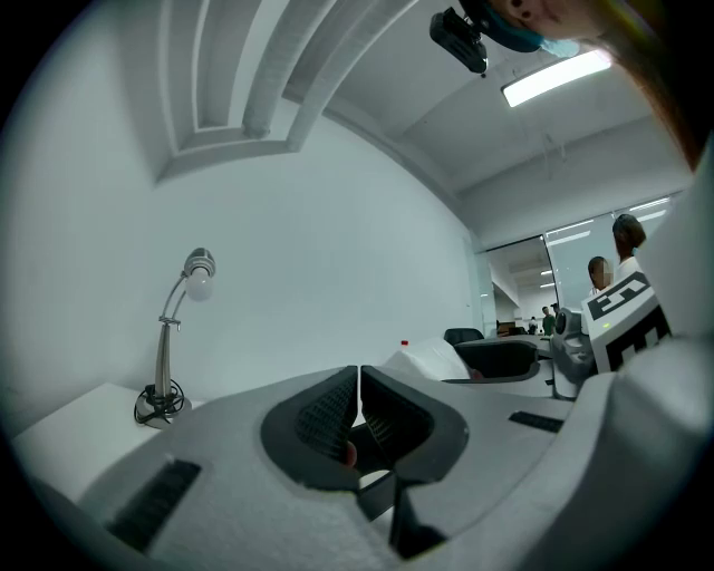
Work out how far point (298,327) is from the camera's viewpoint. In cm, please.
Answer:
59 centimetres
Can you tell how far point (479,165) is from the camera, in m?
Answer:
2.02 metres
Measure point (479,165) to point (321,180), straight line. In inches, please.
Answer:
111 inches
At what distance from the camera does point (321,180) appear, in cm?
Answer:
77 centimetres
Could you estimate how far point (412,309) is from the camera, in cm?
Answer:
99 centimetres
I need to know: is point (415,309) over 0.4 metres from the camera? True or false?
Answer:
true
